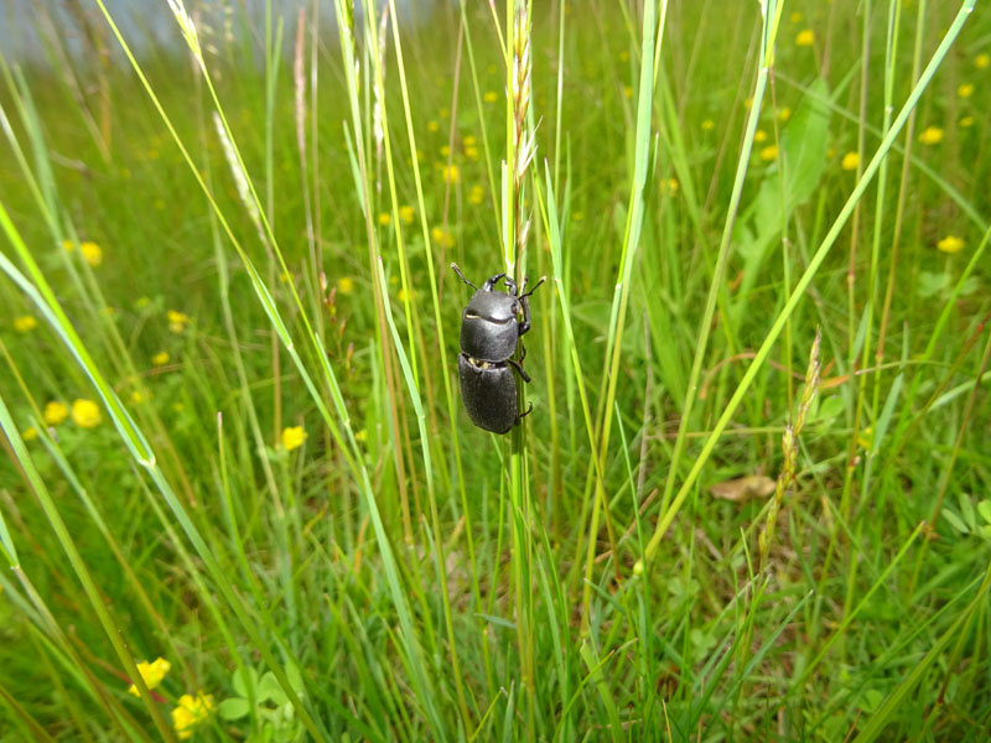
Prompt: gripper aperture needed for the dry brown leaf @ (x=743, y=488)?
A) 1.1 cm B) 2.4 cm
Response: A) 1.1 cm

Prompt: The dry brown leaf @ (x=743, y=488) — depth?
A) 15.7 cm B) 60.0 cm C) 117.2 cm D) 30.7 cm
Response: D) 30.7 cm

